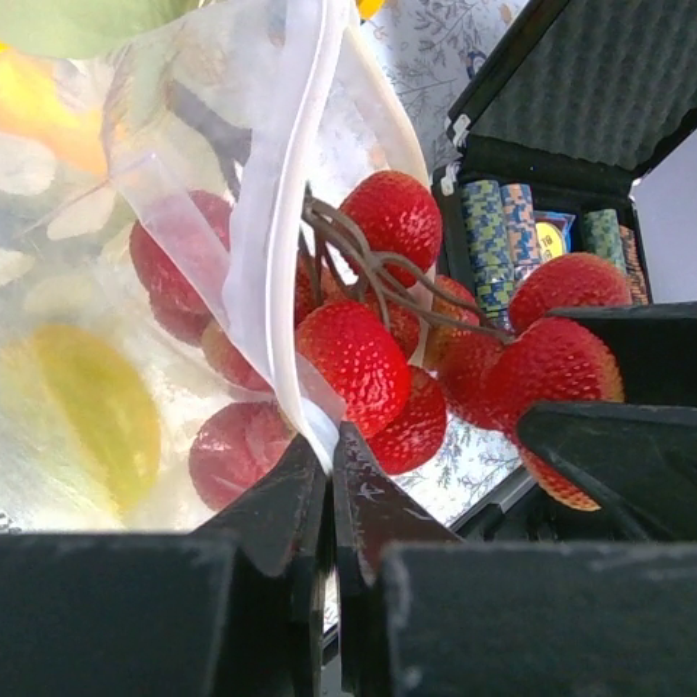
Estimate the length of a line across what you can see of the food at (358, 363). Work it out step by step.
Real size ~ 3.4 cm
Opposite edges: (320, 308), (395, 415)
Size in the image = sqrt((395 - 320)**2 + (415 - 308)**2) = 131 px
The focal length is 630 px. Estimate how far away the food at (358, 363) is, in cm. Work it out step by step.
Depth = focal length * real size / size in the image = 630 * 3.4 / 131 = 16.4 cm
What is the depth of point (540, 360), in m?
0.162
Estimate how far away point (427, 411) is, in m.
0.177
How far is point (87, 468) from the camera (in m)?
0.307
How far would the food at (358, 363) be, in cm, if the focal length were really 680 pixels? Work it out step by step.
Depth = focal length * real size / size in the image = 680 * 3.4 / 131 = 17.6 cm
